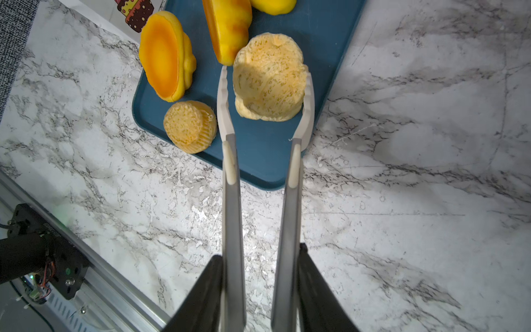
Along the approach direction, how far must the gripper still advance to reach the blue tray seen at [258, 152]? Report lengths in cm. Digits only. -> 16.1
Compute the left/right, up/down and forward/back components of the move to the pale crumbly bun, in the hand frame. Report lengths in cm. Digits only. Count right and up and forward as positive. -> (+0.8, +7.5, +13.0)
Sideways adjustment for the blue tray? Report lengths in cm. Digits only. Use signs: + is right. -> -0.2
